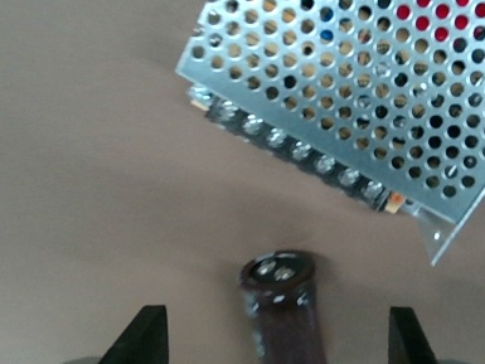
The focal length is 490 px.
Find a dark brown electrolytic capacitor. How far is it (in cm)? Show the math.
Pixel: (289, 334)
Edges: (254, 342), (321, 331)
Size in pixels = √((321 − 254)² + (342 − 331)²) = 68 px
Physical size ≈ 2.6 cm
Depth = focal length × physical size / size in pixels = 490 × 2.6 / 68 = 18.7 cm
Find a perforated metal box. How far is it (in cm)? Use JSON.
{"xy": [430, 27], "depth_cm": 14.2}
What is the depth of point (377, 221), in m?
0.190
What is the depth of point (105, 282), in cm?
20.6
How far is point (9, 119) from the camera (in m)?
0.188
